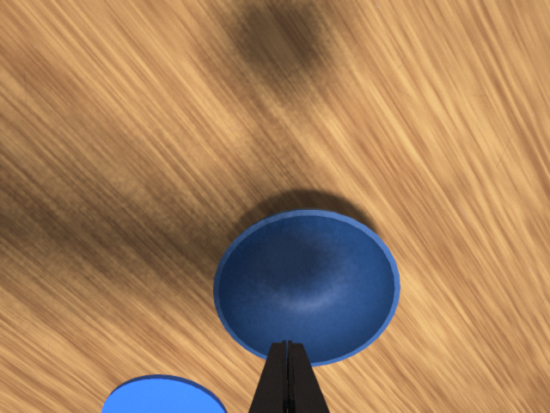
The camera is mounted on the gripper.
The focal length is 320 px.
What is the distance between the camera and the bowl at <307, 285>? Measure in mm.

roughly 206 mm

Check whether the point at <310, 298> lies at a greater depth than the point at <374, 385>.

no

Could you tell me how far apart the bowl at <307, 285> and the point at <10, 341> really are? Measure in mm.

roughly 216 mm

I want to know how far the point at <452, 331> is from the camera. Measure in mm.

roughly 223 mm

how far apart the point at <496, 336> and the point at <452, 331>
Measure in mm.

roughly 31 mm

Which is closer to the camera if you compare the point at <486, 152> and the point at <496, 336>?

the point at <486, 152>

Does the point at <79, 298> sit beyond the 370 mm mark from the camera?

no

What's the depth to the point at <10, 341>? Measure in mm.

roughly 230 mm

